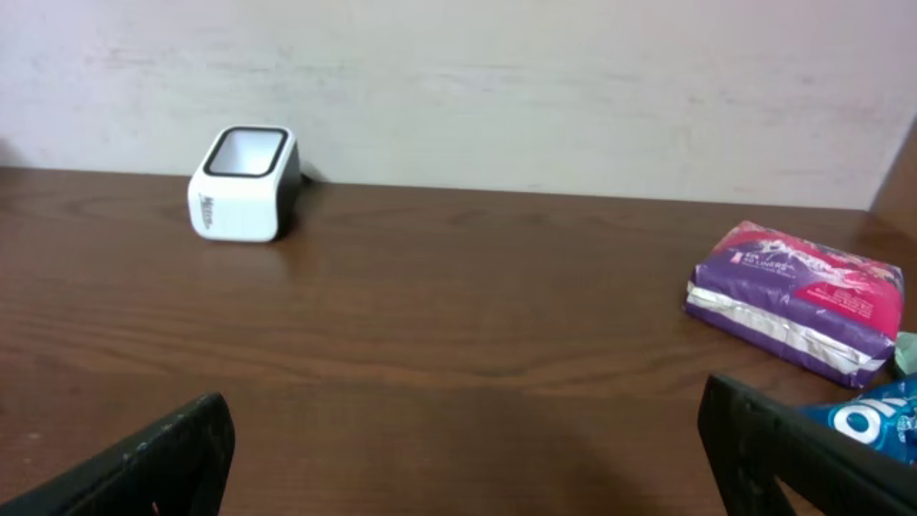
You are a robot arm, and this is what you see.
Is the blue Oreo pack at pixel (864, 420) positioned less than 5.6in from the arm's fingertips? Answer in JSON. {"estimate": false}
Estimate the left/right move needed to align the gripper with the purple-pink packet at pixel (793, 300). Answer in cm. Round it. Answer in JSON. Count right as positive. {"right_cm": 25}
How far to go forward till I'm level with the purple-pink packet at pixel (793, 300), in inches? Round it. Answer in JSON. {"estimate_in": 9}
